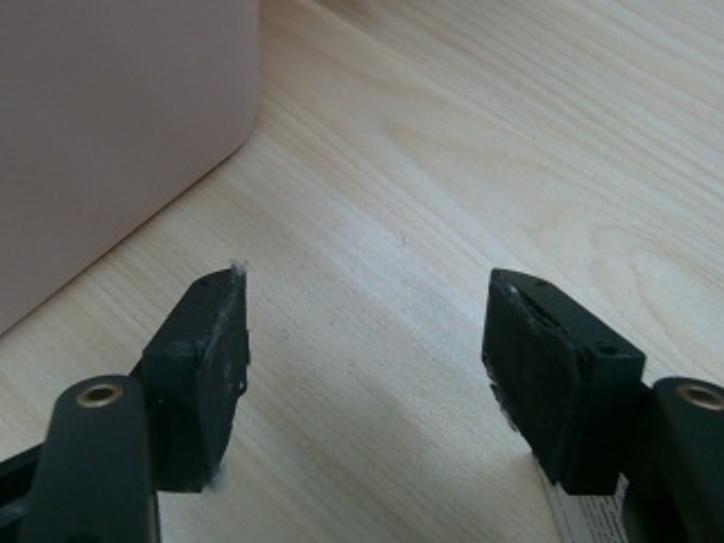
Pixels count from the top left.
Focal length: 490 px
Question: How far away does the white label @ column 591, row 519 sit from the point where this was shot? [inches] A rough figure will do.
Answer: 5 in

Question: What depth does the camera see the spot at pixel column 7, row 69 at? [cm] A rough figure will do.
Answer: 8 cm

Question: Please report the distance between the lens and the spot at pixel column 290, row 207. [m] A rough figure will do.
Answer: 0.15 m

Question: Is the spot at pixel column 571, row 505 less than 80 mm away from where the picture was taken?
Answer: no

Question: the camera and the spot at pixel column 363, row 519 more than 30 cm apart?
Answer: no

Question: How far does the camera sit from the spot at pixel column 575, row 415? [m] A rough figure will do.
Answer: 0.07 m

